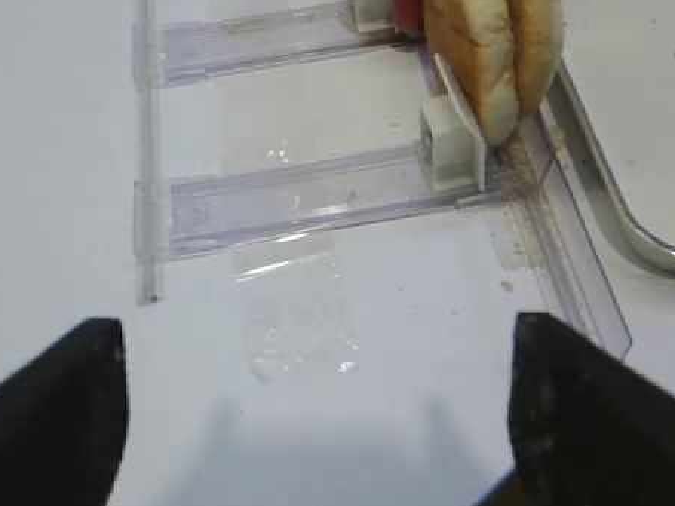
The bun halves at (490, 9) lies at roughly 26.2 centimetres from the camera.
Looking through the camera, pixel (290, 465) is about 27.1 centimetres away.
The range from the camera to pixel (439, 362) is 28.6 centimetres.
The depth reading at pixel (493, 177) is 32.1 centimetres.
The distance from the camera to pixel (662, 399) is 9.1 centimetres.
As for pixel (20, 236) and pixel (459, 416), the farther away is pixel (20, 236).
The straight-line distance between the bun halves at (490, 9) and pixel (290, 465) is 18.1 centimetres.
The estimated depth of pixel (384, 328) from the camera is 29.4 centimetres.
